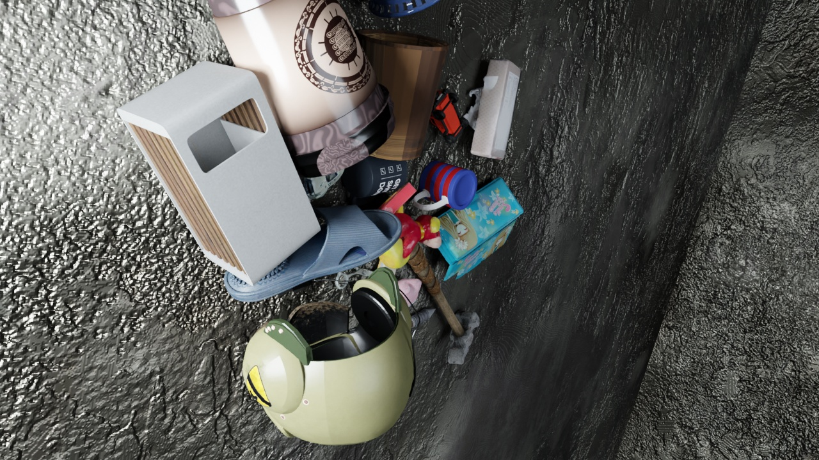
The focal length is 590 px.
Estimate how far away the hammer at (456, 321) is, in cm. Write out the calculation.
Edge pixels: (416, 245), (463, 362)
True size across the line of sight ≈ 25.5 cm
Size in pixels = √((463 - 416)² + (362 - 245)²) = 126 px
Depth = focal length · true size / size in pixels = 590 · 25.5 / 126 = 119.4 cm
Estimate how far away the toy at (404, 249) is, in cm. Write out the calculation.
Edge pixels: (379, 264), (437, 218)
True size across the line of sight ≈ 12.9 cm
Size in pixels = √((437 - 379)² + (264 - 218)²) = 74 px
Depth = focal length · true size / size in pixels = 590 · 12.9 / 74 = 102.9 cm
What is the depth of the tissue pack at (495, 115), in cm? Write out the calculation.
Edge pixels: (505, 59), (485, 157)
True size across the line of sight ≈ 19.0 cm
Size in pixels = √((505 - 485)² + (157 - 59)²) = 100 px
Depth = focal length · true size / size in pixels = 590 · 19.0 / 100 = 112.1 cm
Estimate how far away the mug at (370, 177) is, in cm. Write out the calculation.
Edge pixels: (343, 187), (408, 164)
True size across the line of sight ≈ 10.9 cm
Size in pixels = √((408 - 343)² + (187 - 164)²) = 69 px
Depth = focal length · true size / size in pixels = 590 · 10.9 / 69 = 93.2 cm
